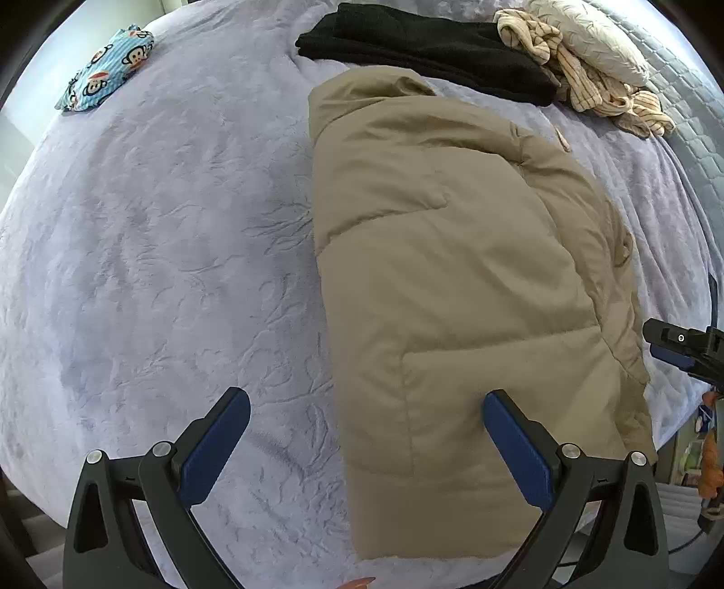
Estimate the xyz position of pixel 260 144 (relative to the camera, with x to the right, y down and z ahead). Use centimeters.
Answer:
(-11.3, -17.8, 24.9)

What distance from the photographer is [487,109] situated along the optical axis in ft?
1.077

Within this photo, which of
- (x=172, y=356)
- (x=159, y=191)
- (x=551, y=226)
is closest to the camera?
(x=551, y=226)

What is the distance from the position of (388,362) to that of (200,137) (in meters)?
0.353

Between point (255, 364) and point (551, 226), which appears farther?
point (255, 364)

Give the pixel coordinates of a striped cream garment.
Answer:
(588, 86)

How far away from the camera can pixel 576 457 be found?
0.179 feet

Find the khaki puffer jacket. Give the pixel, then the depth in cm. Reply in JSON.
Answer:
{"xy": [452, 281], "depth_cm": 12.5}

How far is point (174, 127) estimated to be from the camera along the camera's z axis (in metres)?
0.262

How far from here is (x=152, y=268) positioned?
8.24 inches

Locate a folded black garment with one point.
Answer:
[425, 49]

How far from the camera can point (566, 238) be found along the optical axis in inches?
5.55

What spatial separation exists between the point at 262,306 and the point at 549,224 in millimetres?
208

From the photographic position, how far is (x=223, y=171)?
0.237 m

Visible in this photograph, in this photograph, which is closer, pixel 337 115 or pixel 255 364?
pixel 337 115

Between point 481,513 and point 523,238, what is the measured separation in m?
0.143

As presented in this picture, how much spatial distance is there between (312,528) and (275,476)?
53 millimetres

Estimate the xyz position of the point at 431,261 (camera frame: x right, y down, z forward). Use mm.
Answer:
(31, -22, 128)

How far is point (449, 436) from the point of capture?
0.361 feet

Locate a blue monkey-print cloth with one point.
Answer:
[106, 68]

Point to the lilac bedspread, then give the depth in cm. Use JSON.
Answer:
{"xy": [158, 253], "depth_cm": 21.3}

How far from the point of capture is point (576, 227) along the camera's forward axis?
13.8cm

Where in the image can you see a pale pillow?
[588, 36]
